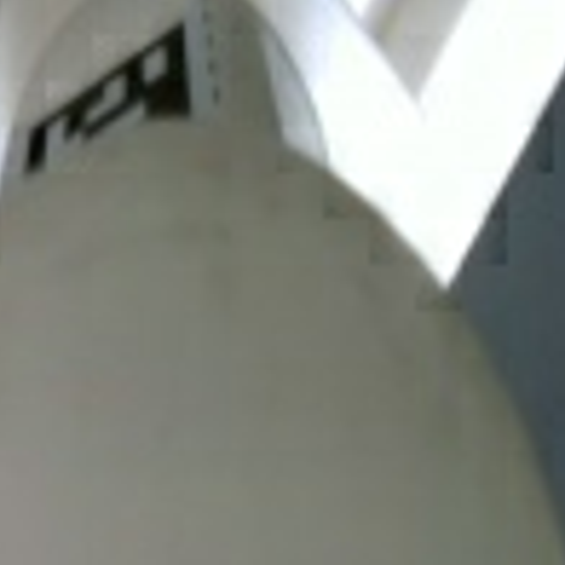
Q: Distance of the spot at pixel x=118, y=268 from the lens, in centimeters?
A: Close to 5.9 cm.
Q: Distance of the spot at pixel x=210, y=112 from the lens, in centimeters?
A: Close to 9.4 cm.
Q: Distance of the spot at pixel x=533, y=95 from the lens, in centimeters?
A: Close to 17.9 cm.
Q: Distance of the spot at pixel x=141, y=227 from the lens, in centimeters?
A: Close to 6.1 cm.
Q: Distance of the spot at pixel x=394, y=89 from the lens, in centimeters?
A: Close to 13.9 cm.
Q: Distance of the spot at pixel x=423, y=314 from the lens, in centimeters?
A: Close to 6.5 cm.
